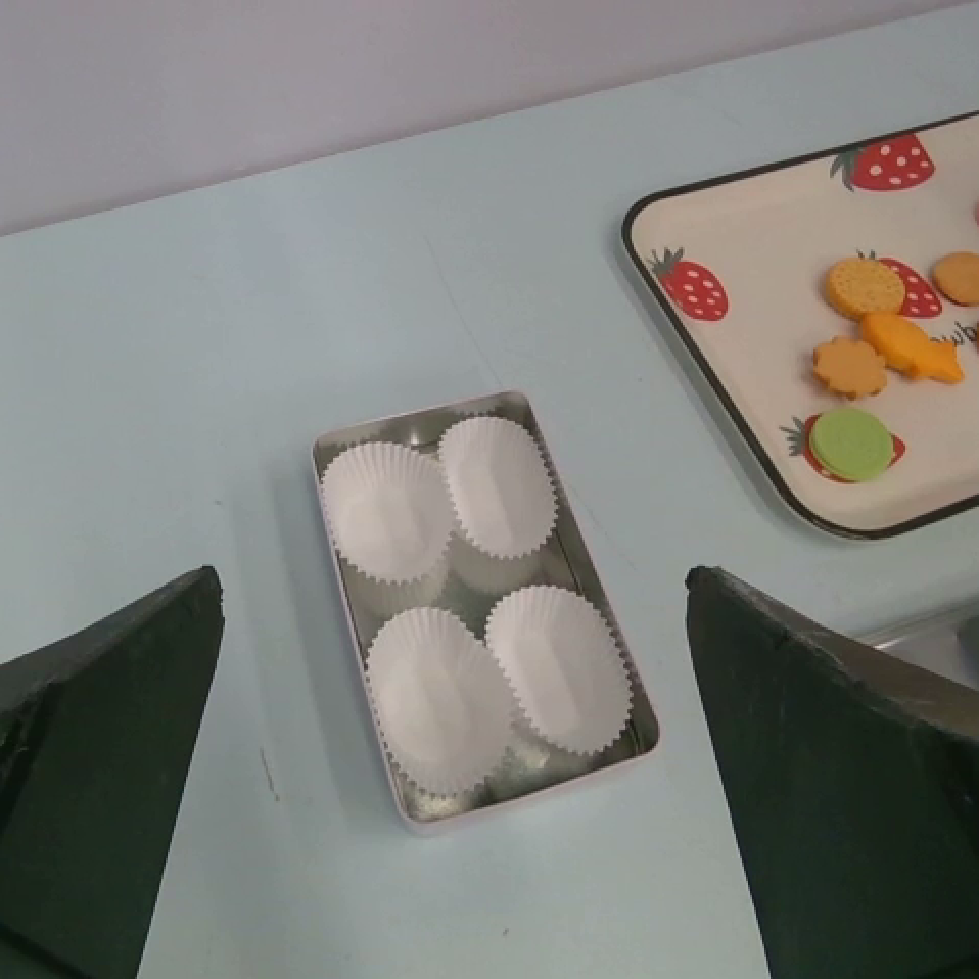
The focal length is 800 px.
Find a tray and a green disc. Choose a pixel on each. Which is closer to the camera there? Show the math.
Tray: pixel (765, 229), depth ≈ 52.7 cm
Green disc: pixel (851, 440), depth ≈ 44.2 cm
Compare the depths: 44.2 < 52.7
Closer to the camera: green disc
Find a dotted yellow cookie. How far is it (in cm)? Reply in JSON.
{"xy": [865, 287], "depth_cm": 49.1}
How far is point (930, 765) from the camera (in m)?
0.07
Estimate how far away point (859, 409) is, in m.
0.45
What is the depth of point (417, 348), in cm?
47.7
